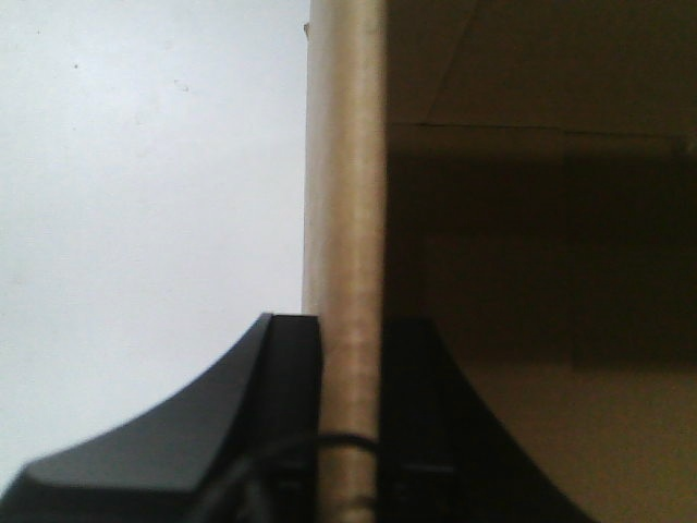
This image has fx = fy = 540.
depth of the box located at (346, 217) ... 4 inches
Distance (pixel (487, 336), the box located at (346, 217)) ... 10 inches
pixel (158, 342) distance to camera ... 15 inches
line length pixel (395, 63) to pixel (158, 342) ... 10 inches
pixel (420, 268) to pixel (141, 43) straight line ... 12 inches
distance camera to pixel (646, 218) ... 14 inches
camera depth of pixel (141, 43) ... 18 inches
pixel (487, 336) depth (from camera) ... 13 inches
